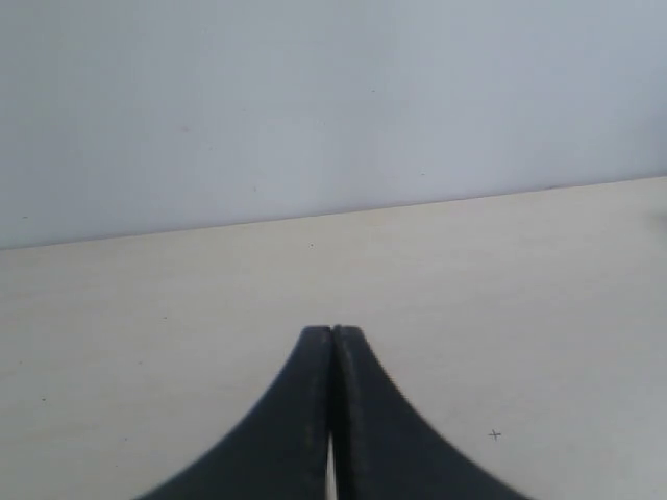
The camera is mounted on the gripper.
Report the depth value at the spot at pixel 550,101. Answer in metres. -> 0.735
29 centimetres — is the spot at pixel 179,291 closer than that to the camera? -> Nope.
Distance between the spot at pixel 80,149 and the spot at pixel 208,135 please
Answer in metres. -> 0.140
